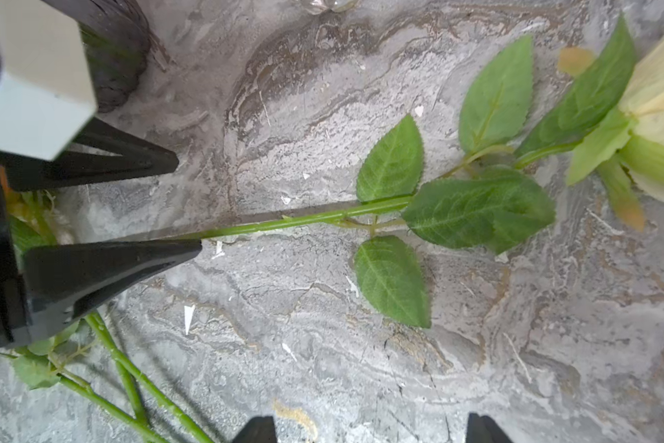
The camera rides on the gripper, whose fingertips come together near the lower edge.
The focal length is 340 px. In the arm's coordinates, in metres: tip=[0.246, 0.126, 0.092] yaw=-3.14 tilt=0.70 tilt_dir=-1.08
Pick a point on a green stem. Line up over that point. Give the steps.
Green stem: at (384, 205)
Going straight down, the gripper lands at: (437, 370)
Offset right in the picture ~ -0.025 m
Offset up in the picture ~ 0.080 m
Picture right, in the arm's axes = (cos(yaw), sin(yaw)) = (cos(-3.14), sin(-3.14)) = (-1.000, -0.002)
Picture up, in the arm's axes = (-sin(yaw), cos(yaw)) = (0.002, -1.000)
Move = offset right * picture right + offset up * picture up = -0.025 * (-1.000, -0.002) + 0.080 * (0.002, -1.000) = (0.025, -0.080) m
Goal = tip + move = (0.246, 0.126) + (0.025, -0.080) = (0.271, 0.046) m
Distance to move = sqrt(0.025**2 + (-0.080)**2) = 0.084 m
Lined up before moving (within 0.02 m)? 0.084 >= 0.02, so no
